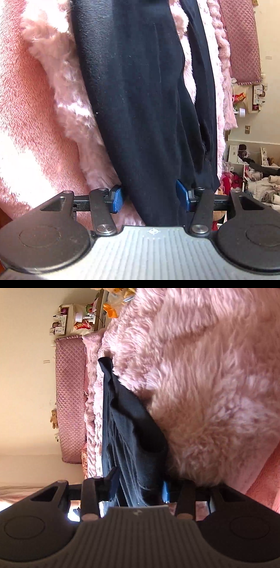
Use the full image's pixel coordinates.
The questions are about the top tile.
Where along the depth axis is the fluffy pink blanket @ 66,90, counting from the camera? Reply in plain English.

The fluffy pink blanket @ 66,90 is at a depth of 8 cm.

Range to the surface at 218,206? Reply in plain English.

The surface at 218,206 has a depth from the camera of 8 cm.

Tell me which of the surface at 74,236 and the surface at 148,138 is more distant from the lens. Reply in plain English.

Ranking the surface at 74,236 and the surface at 148,138 by depth, the farther comes out as the surface at 148,138.

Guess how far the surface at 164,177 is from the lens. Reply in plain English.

Looking through the camera, the surface at 164,177 is about 17 cm away.

